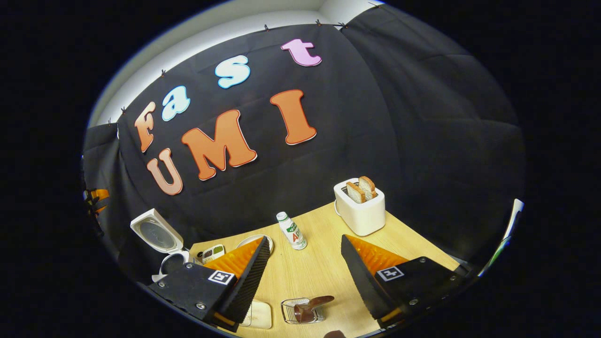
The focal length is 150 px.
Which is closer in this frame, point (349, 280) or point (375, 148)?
point (349, 280)

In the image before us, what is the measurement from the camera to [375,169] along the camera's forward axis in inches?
34.02

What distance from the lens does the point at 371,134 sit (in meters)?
0.799

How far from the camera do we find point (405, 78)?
0.537m

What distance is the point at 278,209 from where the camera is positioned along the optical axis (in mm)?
827

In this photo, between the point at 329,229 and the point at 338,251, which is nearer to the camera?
the point at 338,251

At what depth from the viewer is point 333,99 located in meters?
0.715

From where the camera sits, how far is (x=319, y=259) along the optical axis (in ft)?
1.357

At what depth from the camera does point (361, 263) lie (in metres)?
0.086

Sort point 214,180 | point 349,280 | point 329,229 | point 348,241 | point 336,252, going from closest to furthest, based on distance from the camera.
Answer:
1. point 348,241
2. point 349,280
3. point 336,252
4. point 329,229
5. point 214,180

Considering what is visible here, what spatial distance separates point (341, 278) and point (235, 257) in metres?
0.371

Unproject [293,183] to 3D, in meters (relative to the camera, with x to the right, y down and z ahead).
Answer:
(-0.055, 0.068, 0.796)

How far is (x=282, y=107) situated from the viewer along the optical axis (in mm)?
678

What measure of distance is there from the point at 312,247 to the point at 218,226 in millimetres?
669

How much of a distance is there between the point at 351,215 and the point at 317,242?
7.08 inches

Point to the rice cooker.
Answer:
(162, 243)

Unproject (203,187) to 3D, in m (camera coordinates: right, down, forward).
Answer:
(-0.569, 0.101, 0.720)

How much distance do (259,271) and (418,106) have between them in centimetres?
95.0
